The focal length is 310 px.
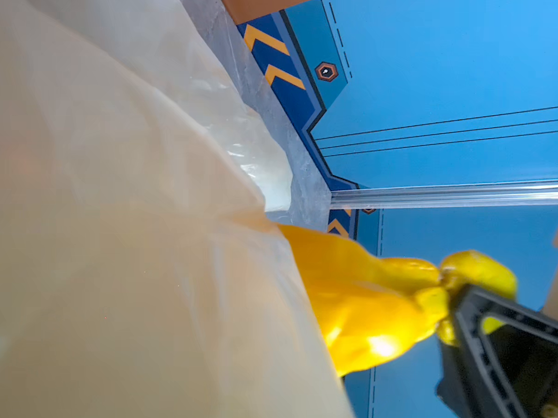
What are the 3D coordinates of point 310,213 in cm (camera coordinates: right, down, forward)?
(8.5, 1.0, 80.7)

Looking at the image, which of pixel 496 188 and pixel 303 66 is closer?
pixel 303 66

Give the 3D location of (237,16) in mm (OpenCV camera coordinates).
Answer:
(-70, -312, 543)

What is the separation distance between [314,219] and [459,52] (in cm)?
47.2

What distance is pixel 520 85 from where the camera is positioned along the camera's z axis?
0.54 meters

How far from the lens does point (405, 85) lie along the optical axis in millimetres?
594

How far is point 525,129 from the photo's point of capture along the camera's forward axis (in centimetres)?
61.7

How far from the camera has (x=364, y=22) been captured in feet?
1.66

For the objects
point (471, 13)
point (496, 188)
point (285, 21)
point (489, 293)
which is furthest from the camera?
point (496, 188)

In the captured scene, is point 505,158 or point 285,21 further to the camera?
point 505,158

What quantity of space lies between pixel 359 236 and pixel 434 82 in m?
0.48

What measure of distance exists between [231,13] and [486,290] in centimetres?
56.5

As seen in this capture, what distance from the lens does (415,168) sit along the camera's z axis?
0.81 metres

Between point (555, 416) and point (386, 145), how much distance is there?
0.69 meters

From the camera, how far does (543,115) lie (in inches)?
22.93

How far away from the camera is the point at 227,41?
506 mm

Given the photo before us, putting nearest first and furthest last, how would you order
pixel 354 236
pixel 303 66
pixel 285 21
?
pixel 285 21
pixel 303 66
pixel 354 236

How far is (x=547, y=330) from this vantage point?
13.3cm

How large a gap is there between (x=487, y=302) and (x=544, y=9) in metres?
0.52

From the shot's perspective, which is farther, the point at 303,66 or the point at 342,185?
the point at 342,185

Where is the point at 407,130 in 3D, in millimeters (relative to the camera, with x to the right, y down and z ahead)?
(297, -169, 697)

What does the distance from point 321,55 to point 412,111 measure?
232 mm

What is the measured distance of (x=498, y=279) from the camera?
0.14 metres
